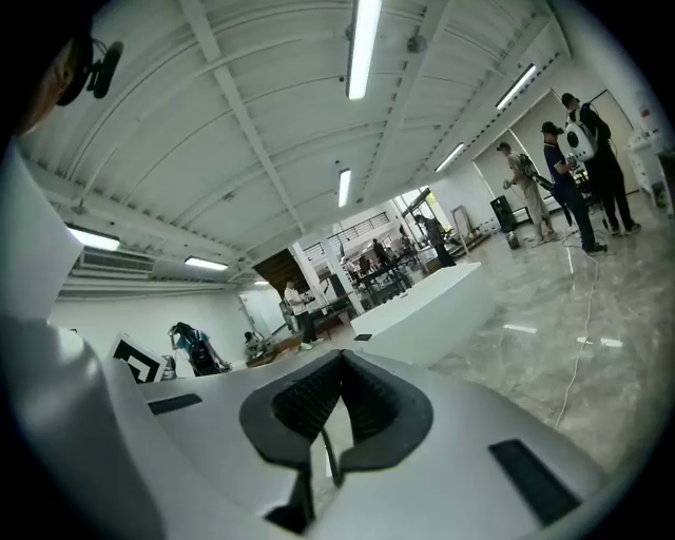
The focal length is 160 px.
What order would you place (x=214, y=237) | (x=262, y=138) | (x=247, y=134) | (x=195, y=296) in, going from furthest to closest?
(x=195, y=296) → (x=214, y=237) → (x=262, y=138) → (x=247, y=134)

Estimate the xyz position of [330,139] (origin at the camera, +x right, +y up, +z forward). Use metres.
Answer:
(-0.155, 1.833, 1.863)

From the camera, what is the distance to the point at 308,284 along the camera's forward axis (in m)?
4.45

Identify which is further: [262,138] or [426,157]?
[426,157]

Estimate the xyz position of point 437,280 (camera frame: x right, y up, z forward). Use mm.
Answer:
(1080, -112, 1642)

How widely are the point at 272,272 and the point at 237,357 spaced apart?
271.7 centimetres

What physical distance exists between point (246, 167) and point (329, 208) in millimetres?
2477

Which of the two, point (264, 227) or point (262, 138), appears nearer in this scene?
point (262, 138)

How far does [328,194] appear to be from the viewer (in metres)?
3.29

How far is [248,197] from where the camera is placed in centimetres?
217.3

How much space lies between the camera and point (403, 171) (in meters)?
3.69

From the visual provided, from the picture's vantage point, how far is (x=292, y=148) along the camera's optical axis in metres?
1.74

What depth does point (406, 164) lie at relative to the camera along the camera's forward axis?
3357 millimetres

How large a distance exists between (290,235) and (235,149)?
9.435 ft

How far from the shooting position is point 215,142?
112.0cm

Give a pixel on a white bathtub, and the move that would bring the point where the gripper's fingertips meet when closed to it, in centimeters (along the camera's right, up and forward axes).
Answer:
(422,307), offset (67.4, -25.6, 110.9)

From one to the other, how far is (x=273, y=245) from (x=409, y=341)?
13.228 ft

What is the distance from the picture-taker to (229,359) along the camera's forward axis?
3.22 meters
